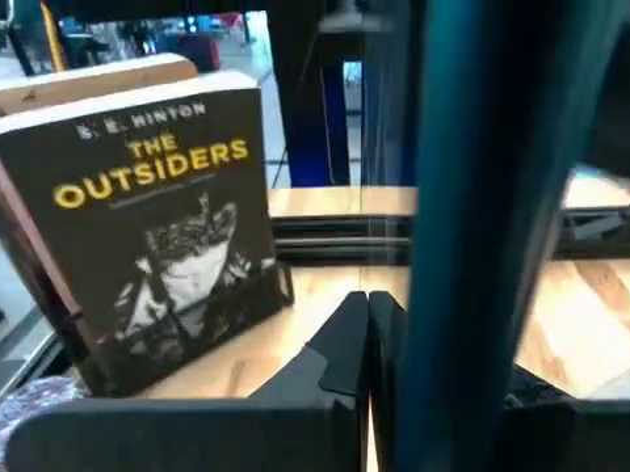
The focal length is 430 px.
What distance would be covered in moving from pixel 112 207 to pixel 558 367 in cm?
33.0

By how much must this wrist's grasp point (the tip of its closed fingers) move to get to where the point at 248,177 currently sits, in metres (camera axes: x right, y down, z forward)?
(-0.064, -0.060, 0.190)

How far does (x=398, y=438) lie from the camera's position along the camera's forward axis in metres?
0.059

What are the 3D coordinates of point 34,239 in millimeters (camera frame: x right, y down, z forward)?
(-159, 2, 254)

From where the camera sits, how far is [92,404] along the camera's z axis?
0.036 meters

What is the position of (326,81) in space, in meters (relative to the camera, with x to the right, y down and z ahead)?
(0.019, -0.246, 0.680)

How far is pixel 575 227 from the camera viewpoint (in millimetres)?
420

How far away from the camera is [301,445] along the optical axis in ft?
0.115

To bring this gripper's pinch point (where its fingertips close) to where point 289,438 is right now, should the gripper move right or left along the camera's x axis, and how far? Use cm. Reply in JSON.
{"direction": "left", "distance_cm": 2.1}

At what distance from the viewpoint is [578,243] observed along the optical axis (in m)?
0.408

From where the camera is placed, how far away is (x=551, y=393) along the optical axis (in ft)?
0.184

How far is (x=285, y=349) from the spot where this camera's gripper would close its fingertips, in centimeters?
26.3

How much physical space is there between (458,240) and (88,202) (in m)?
0.250

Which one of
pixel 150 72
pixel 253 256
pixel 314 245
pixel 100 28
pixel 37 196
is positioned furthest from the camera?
pixel 100 28

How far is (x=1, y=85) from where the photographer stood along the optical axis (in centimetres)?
26.1

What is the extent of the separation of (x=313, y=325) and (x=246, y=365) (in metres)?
0.066

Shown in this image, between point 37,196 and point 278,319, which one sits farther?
point 278,319

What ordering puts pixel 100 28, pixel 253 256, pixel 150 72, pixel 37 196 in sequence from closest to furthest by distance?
pixel 37 196, pixel 150 72, pixel 253 256, pixel 100 28

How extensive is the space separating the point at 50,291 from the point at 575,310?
0.416 metres

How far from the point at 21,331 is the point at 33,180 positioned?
157.6 cm

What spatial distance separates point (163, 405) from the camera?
0.035 meters

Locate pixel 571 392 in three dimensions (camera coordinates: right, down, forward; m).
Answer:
(0.186, 0.114, 0.290)

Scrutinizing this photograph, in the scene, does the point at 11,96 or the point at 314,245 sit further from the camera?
the point at 314,245

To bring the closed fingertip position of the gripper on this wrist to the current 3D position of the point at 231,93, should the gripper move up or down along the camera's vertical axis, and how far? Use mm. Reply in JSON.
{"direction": "up", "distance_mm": 105}

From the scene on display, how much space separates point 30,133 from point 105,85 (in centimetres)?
7.7

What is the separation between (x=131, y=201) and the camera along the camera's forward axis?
10.35 inches

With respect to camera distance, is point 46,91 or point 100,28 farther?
point 100,28
